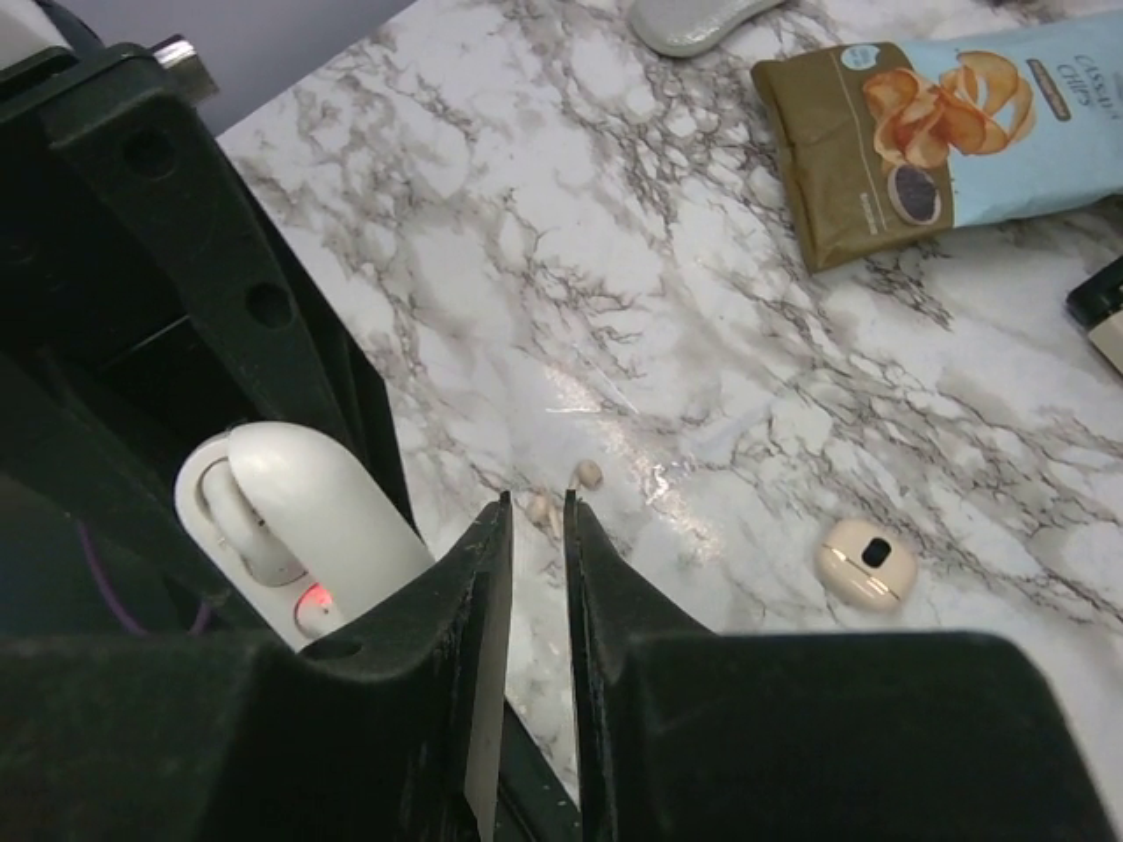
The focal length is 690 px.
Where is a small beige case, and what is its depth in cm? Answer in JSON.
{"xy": [864, 562], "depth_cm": 39.5}
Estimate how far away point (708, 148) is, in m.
0.538
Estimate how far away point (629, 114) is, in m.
0.563
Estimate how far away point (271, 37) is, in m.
0.630
